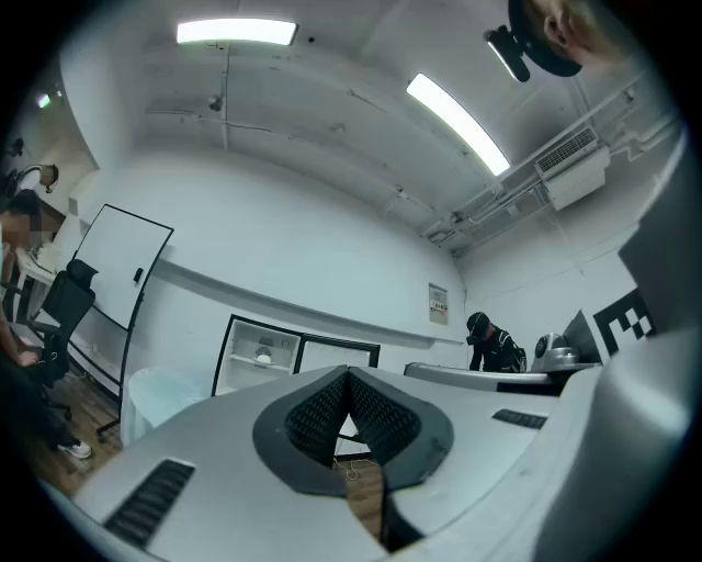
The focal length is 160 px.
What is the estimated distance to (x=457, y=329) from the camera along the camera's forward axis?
2.144 meters

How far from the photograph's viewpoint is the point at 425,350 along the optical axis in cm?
187.1

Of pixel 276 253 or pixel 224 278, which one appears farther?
pixel 276 253

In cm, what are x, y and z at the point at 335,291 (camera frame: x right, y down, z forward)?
(-15.3, 9.9, 155.6)

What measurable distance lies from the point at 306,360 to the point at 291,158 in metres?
2.162

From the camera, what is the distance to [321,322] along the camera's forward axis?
1.508m

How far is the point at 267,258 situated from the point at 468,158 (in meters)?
2.405

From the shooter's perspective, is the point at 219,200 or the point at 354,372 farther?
the point at 219,200

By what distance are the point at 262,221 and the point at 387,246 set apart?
1454 millimetres

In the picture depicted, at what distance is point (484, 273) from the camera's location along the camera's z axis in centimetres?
219.2

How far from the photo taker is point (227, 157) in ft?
4.907

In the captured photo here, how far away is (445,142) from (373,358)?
2.186 m

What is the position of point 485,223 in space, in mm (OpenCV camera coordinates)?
(2179, -938, 2185)

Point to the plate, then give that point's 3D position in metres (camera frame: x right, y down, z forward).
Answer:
(261, 357), at (-0.498, 0.425, 0.808)

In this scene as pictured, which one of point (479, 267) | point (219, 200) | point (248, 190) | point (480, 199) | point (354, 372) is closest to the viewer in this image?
point (354, 372)

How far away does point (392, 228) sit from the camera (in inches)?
86.32

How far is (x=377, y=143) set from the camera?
1.555 metres

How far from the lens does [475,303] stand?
7.228 feet
